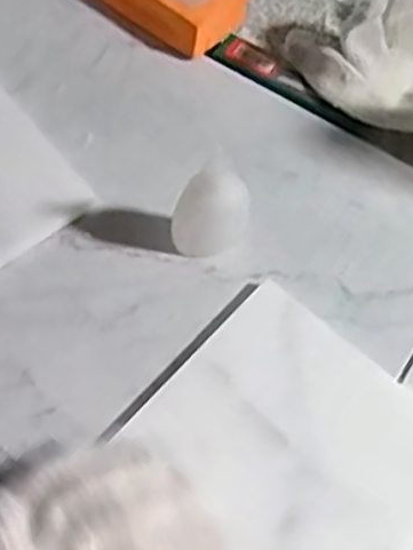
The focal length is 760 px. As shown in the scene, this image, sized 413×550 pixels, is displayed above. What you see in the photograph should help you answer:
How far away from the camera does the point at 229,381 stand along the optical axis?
1.368ft

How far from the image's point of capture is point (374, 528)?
38.7cm

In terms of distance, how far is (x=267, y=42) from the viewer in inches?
21.76

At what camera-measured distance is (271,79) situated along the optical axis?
52.5cm

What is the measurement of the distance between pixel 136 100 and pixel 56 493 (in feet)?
0.907

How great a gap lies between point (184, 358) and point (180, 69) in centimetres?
20.8

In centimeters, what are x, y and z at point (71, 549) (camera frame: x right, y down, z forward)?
(-5.7, 11.6, 31.0)

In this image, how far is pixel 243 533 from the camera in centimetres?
37.8

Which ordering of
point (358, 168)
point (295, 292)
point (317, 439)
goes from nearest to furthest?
point (317, 439), point (295, 292), point (358, 168)

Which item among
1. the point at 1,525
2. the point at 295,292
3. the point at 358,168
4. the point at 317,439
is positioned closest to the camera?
the point at 1,525

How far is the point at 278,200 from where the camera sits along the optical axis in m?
0.481

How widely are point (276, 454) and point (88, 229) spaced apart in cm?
17.6

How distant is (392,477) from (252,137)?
0.754 feet

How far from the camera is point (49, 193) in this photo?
0.467 meters

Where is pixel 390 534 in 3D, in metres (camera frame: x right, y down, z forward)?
(0.094, 0.133, 0.387)

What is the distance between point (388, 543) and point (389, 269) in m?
0.163

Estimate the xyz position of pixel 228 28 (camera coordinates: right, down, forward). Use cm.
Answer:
(1.4, -16.9, 53.2)

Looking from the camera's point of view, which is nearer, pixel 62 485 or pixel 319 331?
pixel 62 485

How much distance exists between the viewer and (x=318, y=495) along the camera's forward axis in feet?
1.285

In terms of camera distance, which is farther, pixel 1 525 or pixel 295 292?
pixel 295 292

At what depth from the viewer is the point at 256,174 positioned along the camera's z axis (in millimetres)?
487

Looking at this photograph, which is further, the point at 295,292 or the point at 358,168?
the point at 358,168

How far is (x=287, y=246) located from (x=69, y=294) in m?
0.135
